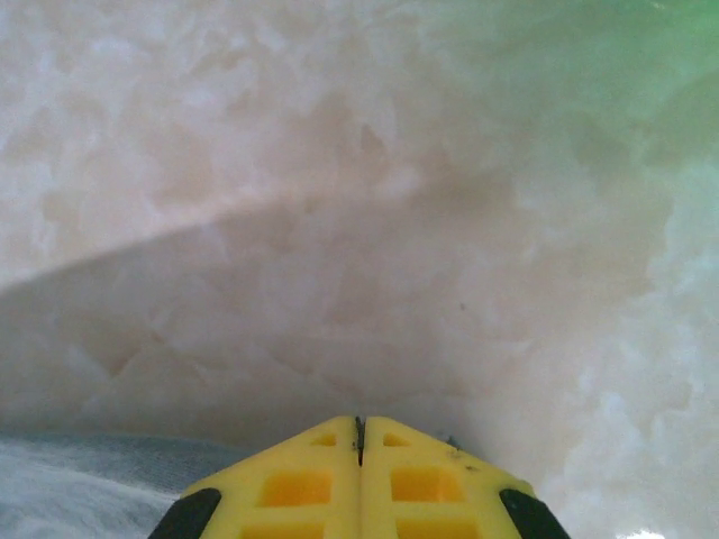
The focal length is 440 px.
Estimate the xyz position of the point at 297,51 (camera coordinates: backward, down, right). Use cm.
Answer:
(-17.4, -8.9, -2.5)

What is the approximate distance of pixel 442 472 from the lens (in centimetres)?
7.1

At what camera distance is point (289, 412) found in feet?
0.59

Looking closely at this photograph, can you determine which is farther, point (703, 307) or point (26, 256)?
point (26, 256)

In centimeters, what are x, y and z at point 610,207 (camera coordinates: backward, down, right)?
(-15.5, -2.4, 8.9)

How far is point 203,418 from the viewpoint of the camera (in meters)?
0.19

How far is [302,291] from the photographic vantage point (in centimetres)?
17.7

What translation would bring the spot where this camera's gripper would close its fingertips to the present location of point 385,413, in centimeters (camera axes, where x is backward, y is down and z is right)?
(-8.0, 1.9, 1.0)

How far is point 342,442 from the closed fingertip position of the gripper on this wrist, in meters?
0.01

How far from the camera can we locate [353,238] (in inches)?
6.80

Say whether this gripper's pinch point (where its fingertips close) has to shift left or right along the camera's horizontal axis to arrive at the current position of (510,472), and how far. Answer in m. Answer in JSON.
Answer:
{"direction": "right", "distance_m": 0.056}

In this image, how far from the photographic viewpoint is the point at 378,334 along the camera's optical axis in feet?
0.56

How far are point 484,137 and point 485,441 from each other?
114mm

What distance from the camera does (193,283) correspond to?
0.611ft

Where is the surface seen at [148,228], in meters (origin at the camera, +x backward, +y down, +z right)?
(-0.189, -0.020, -0.091)

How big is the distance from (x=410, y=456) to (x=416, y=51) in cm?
14.7

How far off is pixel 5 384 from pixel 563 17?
28.4 centimetres

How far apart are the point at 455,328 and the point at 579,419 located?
0.180 ft

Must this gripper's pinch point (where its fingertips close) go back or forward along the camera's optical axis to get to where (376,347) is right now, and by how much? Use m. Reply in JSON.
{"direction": "forward", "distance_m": 0.079}

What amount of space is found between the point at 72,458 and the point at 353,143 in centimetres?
18.0

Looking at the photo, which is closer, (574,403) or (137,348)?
(574,403)

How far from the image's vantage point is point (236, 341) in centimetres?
18.4

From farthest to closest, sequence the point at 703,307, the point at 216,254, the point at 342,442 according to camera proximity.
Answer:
1. the point at 216,254
2. the point at 703,307
3. the point at 342,442

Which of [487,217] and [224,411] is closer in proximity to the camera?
[487,217]

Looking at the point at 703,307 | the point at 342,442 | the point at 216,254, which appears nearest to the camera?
the point at 342,442

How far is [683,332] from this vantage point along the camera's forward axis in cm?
15.2
